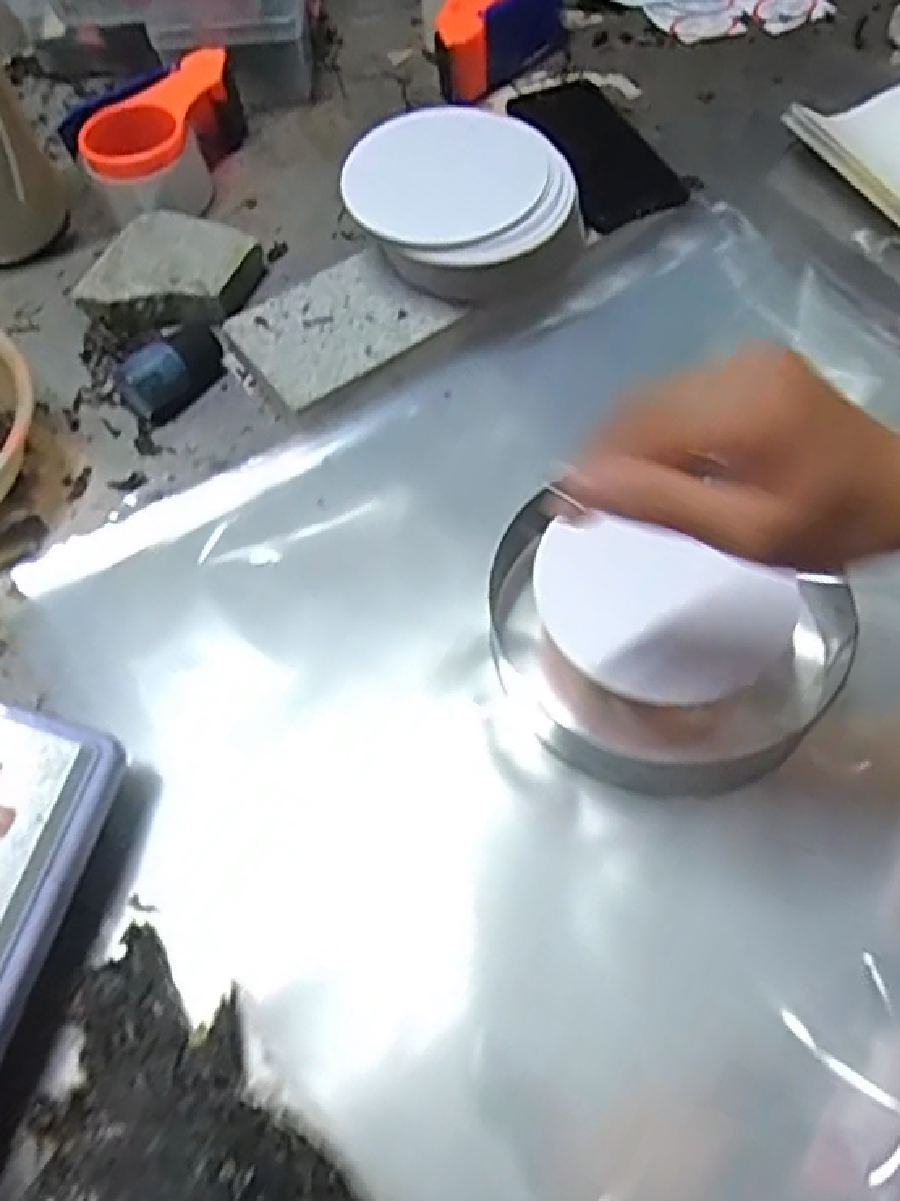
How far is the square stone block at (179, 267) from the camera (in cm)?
68.6
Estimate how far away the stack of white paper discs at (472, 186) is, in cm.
62.8
